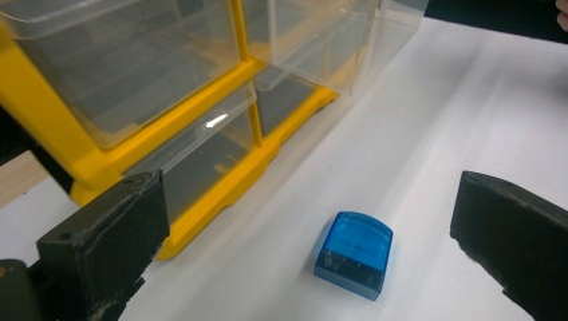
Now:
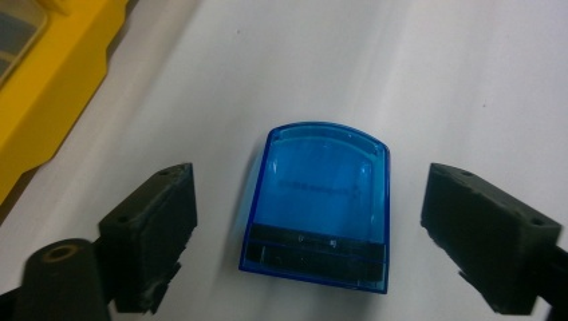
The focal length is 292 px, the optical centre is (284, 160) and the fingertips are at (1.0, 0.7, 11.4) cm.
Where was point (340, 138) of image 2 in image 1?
[372, 225]
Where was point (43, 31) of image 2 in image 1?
[250, 152]
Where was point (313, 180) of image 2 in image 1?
[354, 239]
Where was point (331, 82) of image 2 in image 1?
[372, 198]
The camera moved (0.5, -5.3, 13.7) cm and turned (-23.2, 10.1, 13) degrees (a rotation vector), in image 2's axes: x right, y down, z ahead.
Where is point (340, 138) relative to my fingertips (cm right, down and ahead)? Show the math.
In image 1: (372, 225)
Lens distortion: small
Without the rotation = (372, 225) rotated by (23.2, -10.1, -13) degrees = (317, 90)
Parallax in y = 90 - 138 = -48 px
Pixels from centre = 90 - 160 = -70 px
Depth = (focal length * move down - pixels from centre * move ahead) / parallax = (292 * (-5.3) - (-70) * 13.7) / (-48) = (-1547.6 - (-959)) / (-48) = -588.6 / (-48) = 12.3 cm
Right of the camera = (x - centre x) * depth / focal length = (340 - 284) * 12.3 / 292 = 2.4 cm
Down from the camera = (y - centre y) * depth / focal length = (138 - 160) * 12.3 / 292 = -0.9 cm
Offset = (right, down, depth) - fingertips = (2.4, -0.9, 12.3) - (1.0, 0.7, 11.4) = (1.4, -1.6, 0.9) cm
Between the fingers? maybe
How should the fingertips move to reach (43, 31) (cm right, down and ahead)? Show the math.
In image 1: (250, 152)
Lens distortion: small
Without the rotation = (250, 152) rotated by (23.2, -10.1, -13) degrees = (174, 39)
Parallax in x = 174 - 43 = 131 px
Pixels from centre = 174 - 284 = -110 px
Depth = (focal length * move right - pixels from centre * move ahead) / parallax = (292 * 0.5 - (-110) * 13.7) / 131 = (146 - (-1507)) / 131 = 1653 / 131 = 12.6 cm
Right of the camera = (x - centre x) * depth / focal length = (43 - 284) * 12.6 / 292 = -10.4 cm
Down from the camera = (y - centre y) * depth / focal length = (31 - 160) * 12.6 / 292 = -5.6 cm
Offset = (right, down, depth) - fingertips = (-10.4, -5.6, 12.6) - (1.0, 0.7, 11.4) = (-11.4, -6.3, 1.2) cm
Between the fingers? no
